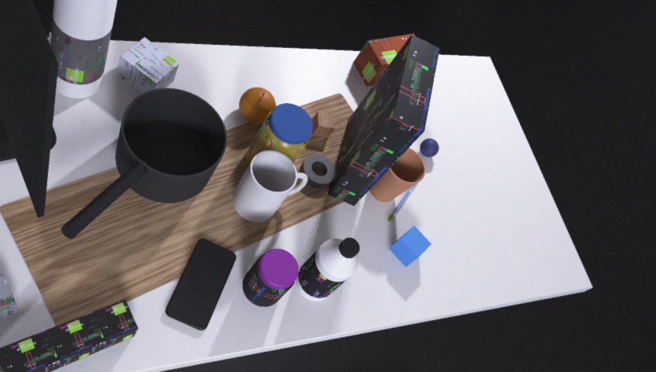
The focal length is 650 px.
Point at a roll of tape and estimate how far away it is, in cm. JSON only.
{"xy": [321, 164], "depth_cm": 124.7}
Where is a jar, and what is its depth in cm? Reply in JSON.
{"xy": [270, 277], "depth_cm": 100.2}
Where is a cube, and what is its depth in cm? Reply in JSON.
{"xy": [410, 246], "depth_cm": 119.5}
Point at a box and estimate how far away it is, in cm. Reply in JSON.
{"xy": [386, 121], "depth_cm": 104.7}
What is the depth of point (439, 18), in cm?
317.5
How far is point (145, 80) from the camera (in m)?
1.146
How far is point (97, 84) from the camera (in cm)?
112.8
